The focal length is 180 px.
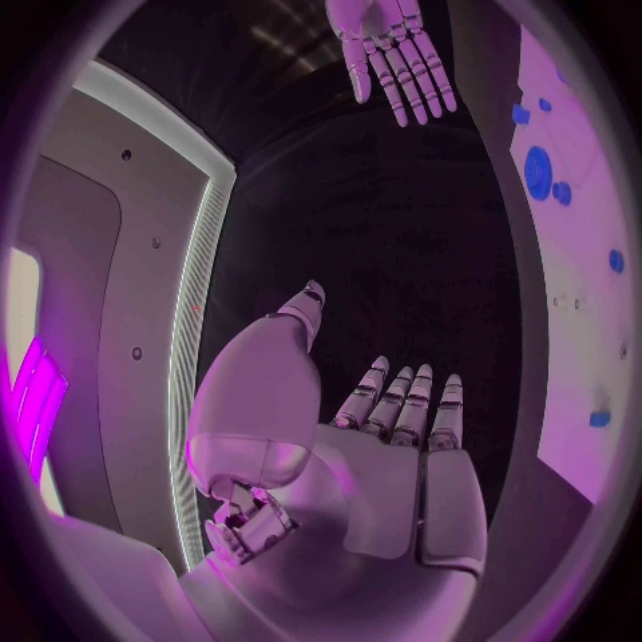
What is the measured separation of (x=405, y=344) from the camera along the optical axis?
0.495m

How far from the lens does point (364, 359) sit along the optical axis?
0.552m

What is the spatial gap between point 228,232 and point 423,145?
1259 mm

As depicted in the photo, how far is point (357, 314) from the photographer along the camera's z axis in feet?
1.911

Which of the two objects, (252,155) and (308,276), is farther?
(252,155)

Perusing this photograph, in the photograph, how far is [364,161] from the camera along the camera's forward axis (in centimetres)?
65.0

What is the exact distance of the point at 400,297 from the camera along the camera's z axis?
52.0cm

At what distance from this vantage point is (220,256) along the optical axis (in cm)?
114.7

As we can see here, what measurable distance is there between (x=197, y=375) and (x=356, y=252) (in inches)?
49.87

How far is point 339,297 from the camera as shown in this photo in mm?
626

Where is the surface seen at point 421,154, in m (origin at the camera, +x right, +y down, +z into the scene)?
(0.380, -0.519, 0.526)

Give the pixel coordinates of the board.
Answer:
(589, 240)

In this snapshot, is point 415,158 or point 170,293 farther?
point 170,293

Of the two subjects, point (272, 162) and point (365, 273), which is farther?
point (272, 162)

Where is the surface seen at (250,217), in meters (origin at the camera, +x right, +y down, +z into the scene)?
(-0.458, -0.521, 1.007)

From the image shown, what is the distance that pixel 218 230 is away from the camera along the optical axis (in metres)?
1.220

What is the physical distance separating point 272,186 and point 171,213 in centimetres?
79.4

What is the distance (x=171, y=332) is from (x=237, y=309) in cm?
60.7
